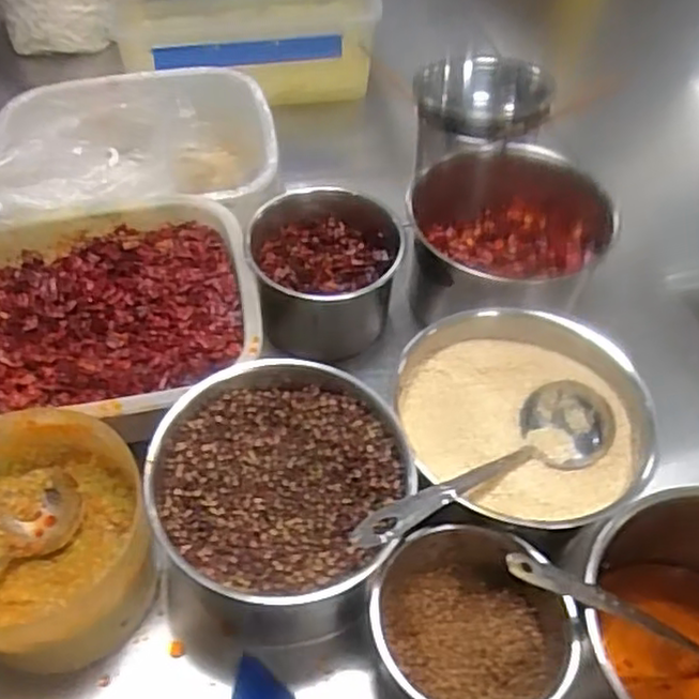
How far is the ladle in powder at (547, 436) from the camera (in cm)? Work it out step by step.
Edges: (350, 535), (614, 434)
Physical size ≈ 21.1 cm
Size in pixels = sqrt((614 - 350)^2 + (535 - 434)^2) = 283 px
Focal length ≈ 730 px
Distance from the camera = focal length * physical size / size in pixels = 730 * 21.1 / 283 = 54.4 cm
